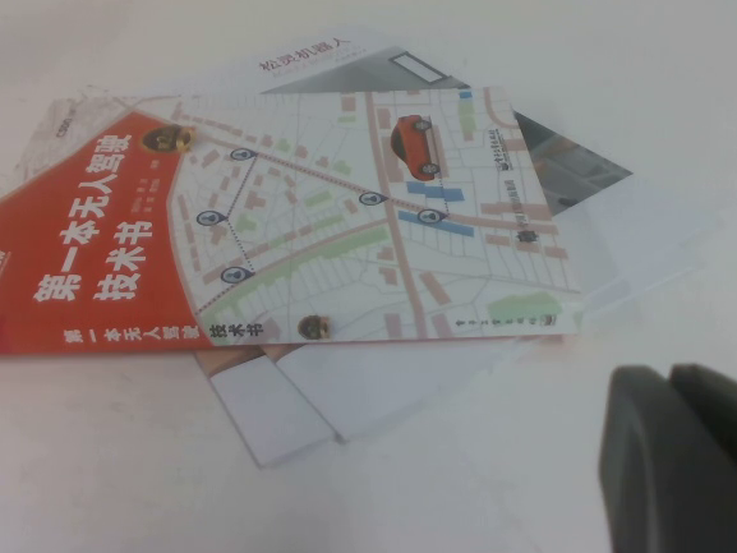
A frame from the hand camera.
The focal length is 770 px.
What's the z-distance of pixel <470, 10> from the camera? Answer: 57.1 centimeters.
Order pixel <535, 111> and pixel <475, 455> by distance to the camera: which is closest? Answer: Pixel <475, 455>.
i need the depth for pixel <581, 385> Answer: 29.0 centimeters.
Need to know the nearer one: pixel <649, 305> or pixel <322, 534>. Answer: Pixel <322, 534>.
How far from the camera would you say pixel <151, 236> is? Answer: 32.9 centimeters.
